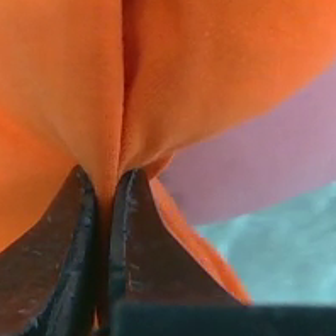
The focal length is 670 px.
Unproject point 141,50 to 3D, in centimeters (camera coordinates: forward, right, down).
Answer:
(14.2, -0.6, -2.5)

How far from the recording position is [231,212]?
33.0 cm

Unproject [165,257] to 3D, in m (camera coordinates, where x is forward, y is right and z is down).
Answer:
(0.094, 0.000, 0.012)

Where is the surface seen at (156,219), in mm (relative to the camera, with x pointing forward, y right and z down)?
(109, -2, 8)

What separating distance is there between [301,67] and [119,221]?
75mm

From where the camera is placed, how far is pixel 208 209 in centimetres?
31.8

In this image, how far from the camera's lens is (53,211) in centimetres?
11.2

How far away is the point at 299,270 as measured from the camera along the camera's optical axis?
44.8cm

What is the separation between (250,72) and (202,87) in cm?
1.3

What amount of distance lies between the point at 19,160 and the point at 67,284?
0.094 meters

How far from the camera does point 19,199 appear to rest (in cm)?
17.6

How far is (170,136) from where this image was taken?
145 mm

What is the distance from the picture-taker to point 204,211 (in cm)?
31.7

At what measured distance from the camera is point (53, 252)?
0.095 m

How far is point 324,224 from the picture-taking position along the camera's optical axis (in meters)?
0.456
